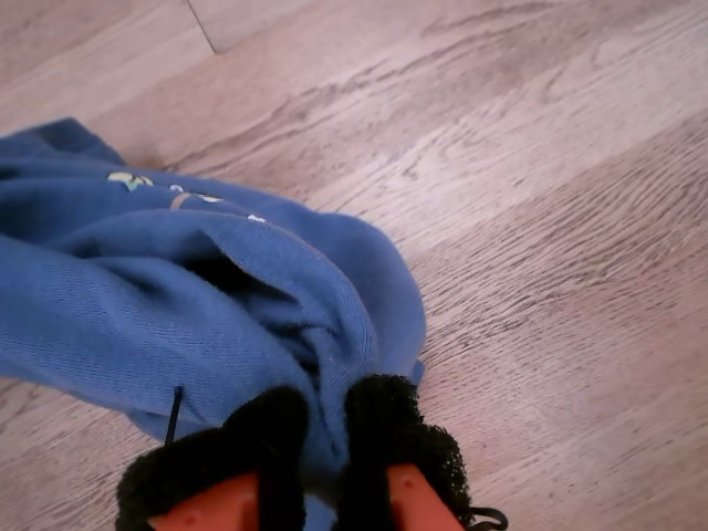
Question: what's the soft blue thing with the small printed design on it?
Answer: It's a piece of blue fabric, likely a garment.

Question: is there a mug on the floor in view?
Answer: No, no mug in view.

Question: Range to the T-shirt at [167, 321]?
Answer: 132 mm

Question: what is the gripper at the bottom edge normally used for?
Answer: Grasping and holding objects.

